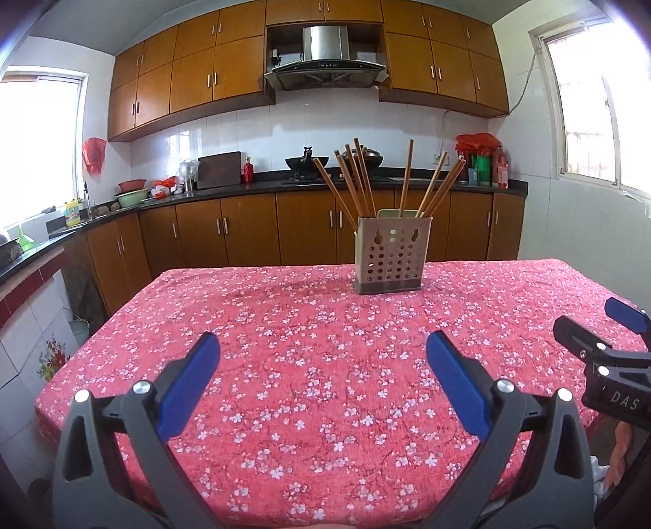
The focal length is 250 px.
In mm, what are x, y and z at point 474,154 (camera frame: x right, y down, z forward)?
(1322, -974, 1750)

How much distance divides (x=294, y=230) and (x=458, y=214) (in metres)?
1.154

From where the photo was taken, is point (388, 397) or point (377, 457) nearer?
point (377, 457)

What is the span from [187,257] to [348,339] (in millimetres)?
1719

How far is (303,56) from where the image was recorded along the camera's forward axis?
1.409 metres

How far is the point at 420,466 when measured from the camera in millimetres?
151

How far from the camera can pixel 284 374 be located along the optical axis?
0.889 feet

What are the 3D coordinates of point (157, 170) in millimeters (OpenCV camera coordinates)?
(-1674, -953, 1968)

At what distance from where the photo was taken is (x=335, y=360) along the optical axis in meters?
0.295

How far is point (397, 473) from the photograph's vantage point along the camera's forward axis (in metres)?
0.149

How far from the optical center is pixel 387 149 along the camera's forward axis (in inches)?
76.20

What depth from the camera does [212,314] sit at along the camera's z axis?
15.45 inches

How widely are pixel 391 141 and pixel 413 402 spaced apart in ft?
6.992

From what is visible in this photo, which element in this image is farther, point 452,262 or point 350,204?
point 350,204

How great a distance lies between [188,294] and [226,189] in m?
1.435

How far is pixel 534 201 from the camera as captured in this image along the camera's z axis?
4.559 feet

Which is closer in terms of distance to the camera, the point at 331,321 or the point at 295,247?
the point at 331,321
